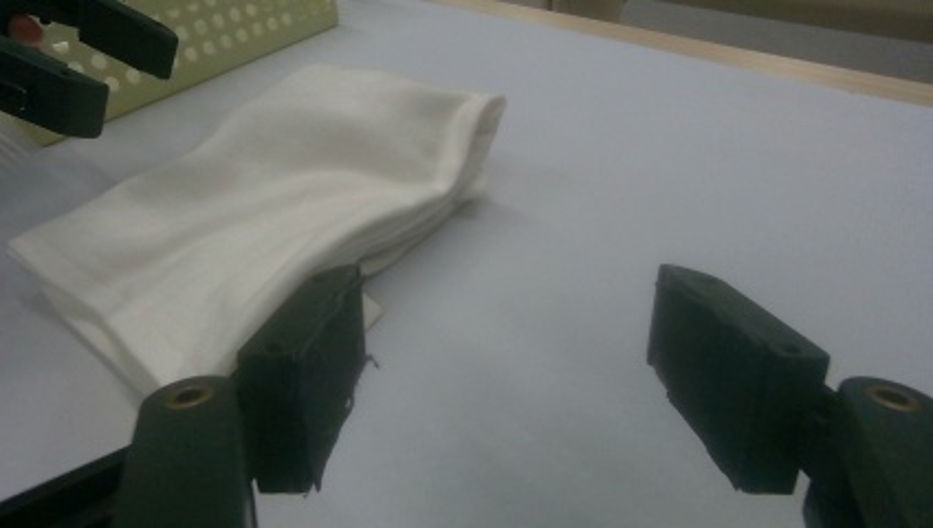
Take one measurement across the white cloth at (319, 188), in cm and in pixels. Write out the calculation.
Real size ~ 20.1 cm
Edges: (77, 331), (479, 94)
Size in the image = sqrt((479 - 77)**2 + (331 - 94)**2) = 467 px
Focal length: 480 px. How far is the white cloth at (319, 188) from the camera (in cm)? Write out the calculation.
Depth = focal length * real size / size in the image = 480 * 20.1 / 467 = 20.7 cm
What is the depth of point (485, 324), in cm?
19.5
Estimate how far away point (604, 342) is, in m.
0.186
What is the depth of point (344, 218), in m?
0.192
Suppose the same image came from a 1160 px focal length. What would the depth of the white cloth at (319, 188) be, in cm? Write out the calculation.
Depth = focal length * real size / size in the image = 1160 * 20.1 / 467 = 49.9 cm
